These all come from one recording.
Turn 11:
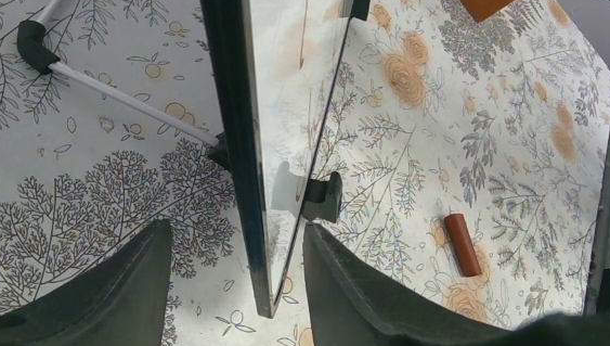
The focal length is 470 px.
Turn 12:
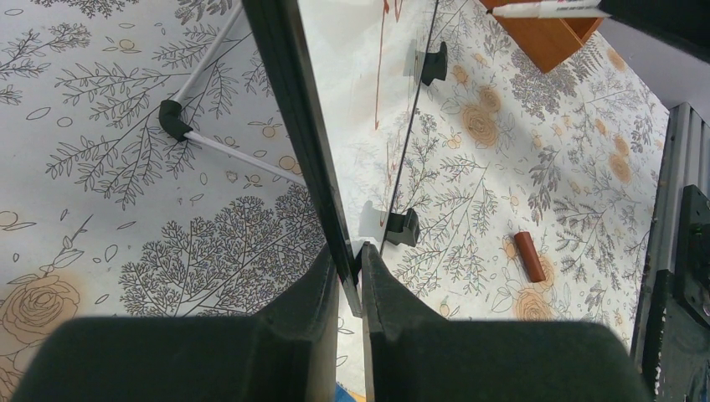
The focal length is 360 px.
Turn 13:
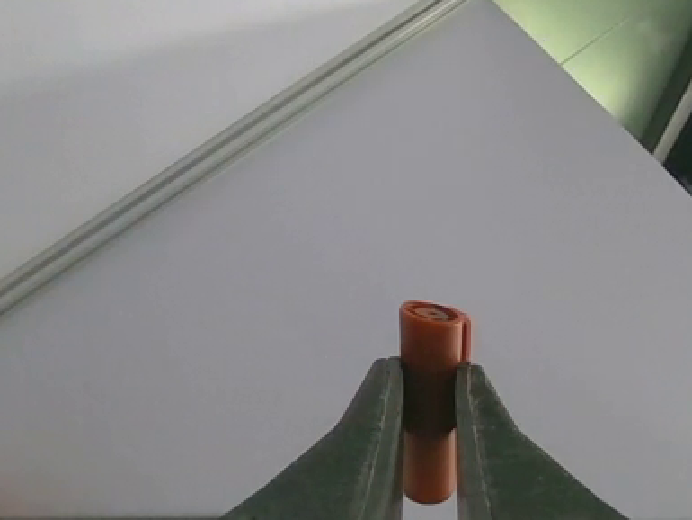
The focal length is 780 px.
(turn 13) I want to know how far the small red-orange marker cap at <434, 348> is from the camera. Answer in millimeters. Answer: ~138 millimeters.
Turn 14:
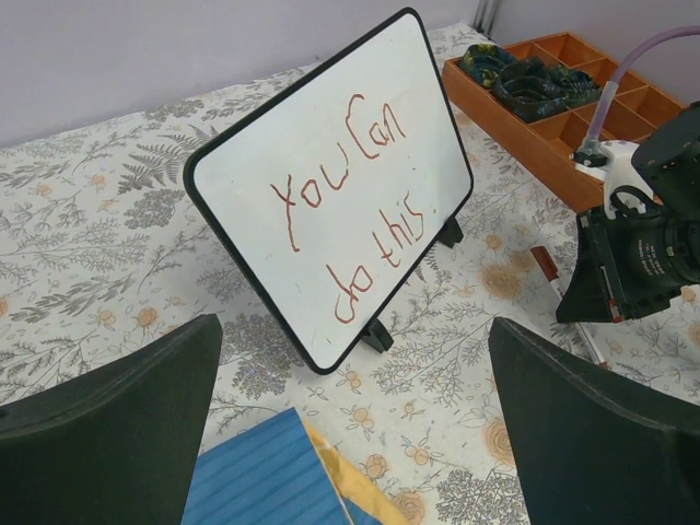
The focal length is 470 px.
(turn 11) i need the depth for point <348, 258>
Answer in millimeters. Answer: ~111 millimeters.
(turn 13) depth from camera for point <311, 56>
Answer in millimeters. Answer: ~1017 millimeters.
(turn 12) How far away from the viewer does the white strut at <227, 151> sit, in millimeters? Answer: ~215 millimeters.
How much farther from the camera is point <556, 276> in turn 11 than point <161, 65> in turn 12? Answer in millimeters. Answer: 173 millimeters.
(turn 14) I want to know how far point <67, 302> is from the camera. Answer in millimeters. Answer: ~453 millimeters.
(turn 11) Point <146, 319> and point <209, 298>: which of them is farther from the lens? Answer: Point <209, 298>.
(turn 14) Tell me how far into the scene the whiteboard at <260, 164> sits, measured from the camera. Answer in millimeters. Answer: ~339 millimeters.
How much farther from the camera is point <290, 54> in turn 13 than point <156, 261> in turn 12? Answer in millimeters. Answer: 805 millimeters.
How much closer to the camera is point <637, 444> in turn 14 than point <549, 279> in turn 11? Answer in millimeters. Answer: 316 millimeters.
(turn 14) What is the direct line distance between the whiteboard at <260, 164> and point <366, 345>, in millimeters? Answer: ~199 millimeters.
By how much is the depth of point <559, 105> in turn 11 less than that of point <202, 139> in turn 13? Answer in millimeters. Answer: 503 millimeters.
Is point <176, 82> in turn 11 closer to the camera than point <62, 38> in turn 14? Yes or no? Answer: Yes.
